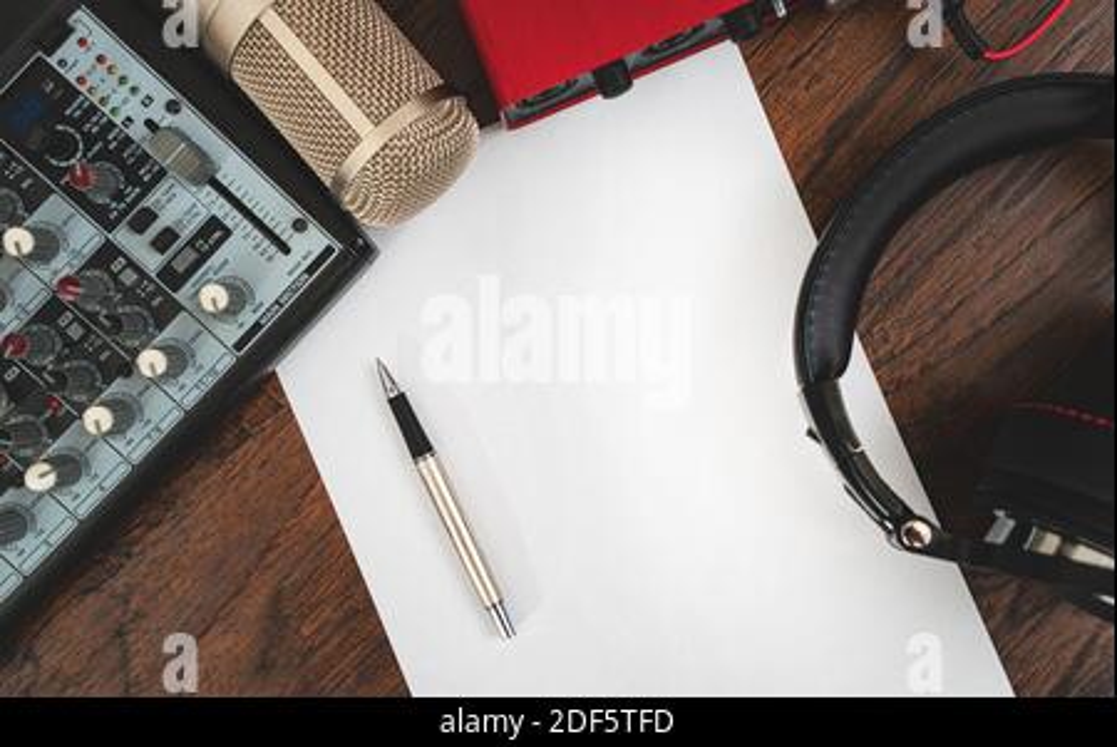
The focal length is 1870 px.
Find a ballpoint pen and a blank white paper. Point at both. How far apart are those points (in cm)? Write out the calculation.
Ballpoint pen: pixel (448, 505), depth ~ 80.7 cm
Blank white paper: pixel (624, 452), depth ~ 80.9 cm
Gap in the image plane ~ 8.0 cm
Depth gap = 80.9 - 80.7 = 0.2 cm
Straight-line distance = sqrt(gap in the image plane**2 + depth gap**2) = sqrt(8.0**2 + 0.2**2) = 8.0 cm
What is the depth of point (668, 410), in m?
0.806
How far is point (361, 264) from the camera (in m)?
0.797
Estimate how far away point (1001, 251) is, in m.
0.781
